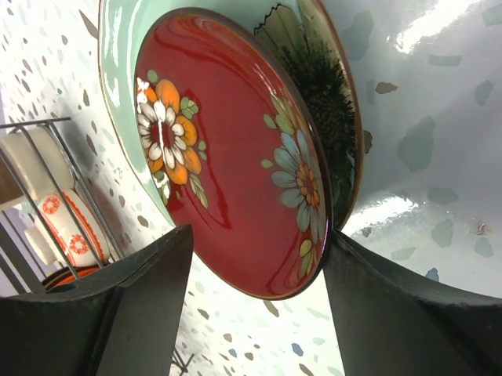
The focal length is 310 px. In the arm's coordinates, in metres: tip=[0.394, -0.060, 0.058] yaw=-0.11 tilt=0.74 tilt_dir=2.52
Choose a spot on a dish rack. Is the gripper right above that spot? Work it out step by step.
Dish rack: pixel (20, 264)
Going straight down, the gripper lands at: (281, 208)
Offset right in the image ≈ -0.216 m
Offset up in the image ≈ -0.103 m
Image right, in the arm's axes = (cos(yaw), sin(yaw)) = (cos(-0.11), sin(-0.11)) = (0.994, -0.110)
Image up, in the arm's axes = (-sin(yaw), cos(yaw)) = (0.110, 0.994)
Move = offset right · image right + offset up · image up = -0.216 · (0.994, -0.110) + (-0.103) · (0.110, 0.994) = (-0.226, -0.079) m
New position = tip + move = (0.394, -0.060) + (-0.226, -0.079) = (0.168, -0.139) m
Distance to move = √((-0.226)² + (-0.079)²) = 0.239 m
Lined up (within 0.02 m)? 0.239 ≥ 0.02, so no
